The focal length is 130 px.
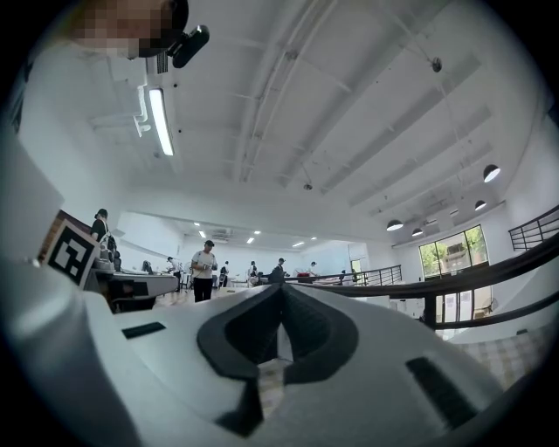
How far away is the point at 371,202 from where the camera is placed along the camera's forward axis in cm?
451.4

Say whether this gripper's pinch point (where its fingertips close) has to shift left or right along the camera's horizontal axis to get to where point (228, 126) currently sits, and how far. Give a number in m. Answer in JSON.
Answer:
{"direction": "left", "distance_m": 0.952}

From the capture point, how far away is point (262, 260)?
5.872m

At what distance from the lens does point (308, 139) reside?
251.4cm

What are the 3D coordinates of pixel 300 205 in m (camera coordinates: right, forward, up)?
(0.622, 4.011, 0.469)

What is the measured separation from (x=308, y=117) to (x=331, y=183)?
7.413ft

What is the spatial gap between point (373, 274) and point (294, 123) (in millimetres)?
6099

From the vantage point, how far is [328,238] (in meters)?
4.260

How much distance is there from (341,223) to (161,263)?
729.6cm

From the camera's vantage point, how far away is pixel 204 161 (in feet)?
9.149

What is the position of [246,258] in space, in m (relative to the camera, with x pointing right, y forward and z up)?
(-1.507, 5.737, -1.737)

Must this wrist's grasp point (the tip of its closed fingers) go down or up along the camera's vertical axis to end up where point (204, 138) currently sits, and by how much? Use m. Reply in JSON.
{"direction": "up", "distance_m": 1.725}

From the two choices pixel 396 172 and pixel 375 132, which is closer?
pixel 375 132

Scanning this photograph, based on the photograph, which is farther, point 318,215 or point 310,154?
point 318,215

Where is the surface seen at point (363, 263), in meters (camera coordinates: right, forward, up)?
(3.541, 4.859, -1.800)

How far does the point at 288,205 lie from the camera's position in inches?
151.70

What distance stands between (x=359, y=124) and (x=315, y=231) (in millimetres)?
3022

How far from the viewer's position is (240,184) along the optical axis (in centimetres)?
344.5

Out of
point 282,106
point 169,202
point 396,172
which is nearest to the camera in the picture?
point 282,106

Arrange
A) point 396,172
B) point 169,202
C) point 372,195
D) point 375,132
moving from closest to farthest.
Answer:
point 375,132 → point 169,202 → point 396,172 → point 372,195

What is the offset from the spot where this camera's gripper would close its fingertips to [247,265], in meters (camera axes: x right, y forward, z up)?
(-1.450, 5.548, -1.987)

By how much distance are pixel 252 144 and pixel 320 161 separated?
1.756 metres

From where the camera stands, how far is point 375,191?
3885 millimetres

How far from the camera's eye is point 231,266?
17.877ft

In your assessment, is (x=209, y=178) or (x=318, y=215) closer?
(x=209, y=178)

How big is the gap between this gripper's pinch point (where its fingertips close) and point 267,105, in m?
2.532

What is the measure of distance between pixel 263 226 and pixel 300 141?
2.221 m
